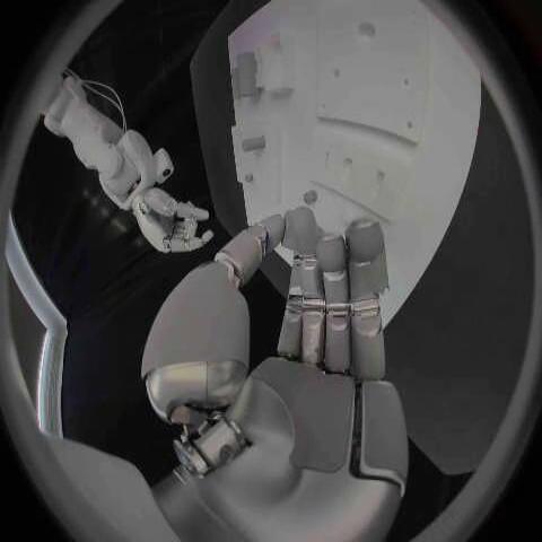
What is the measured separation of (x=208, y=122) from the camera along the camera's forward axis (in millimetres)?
372

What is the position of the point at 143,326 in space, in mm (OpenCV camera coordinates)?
(-772, 266, 688)

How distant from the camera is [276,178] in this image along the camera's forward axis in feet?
0.77

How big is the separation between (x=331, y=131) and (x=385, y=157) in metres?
0.07

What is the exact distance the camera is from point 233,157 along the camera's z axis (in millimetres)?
346

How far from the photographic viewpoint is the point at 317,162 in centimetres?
16.7

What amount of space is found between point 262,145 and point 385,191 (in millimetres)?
183

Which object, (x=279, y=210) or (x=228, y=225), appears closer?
(x=279, y=210)

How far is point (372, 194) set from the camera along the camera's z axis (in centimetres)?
13.0

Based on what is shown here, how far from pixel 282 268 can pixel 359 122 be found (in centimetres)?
30.7

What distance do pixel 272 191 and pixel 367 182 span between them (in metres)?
0.17

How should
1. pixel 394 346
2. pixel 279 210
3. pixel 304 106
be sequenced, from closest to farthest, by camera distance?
pixel 304 106 < pixel 394 346 < pixel 279 210

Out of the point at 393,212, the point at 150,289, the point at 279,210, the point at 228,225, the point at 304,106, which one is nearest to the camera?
the point at 393,212

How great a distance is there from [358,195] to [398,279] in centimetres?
9.1

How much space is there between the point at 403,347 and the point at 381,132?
0.748 feet

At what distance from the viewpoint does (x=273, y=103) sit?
0.17 metres

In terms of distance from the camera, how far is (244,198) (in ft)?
1.28

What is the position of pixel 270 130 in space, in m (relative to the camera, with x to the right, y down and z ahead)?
(-0.006, -0.169, 0.193)

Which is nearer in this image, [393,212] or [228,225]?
[393,212]

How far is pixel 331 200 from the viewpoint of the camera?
0.592ft

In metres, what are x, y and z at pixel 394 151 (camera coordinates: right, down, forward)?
(0.111, -0.088, 0.098)

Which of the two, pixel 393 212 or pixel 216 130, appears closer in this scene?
pixel 393 212

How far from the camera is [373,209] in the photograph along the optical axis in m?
0.14
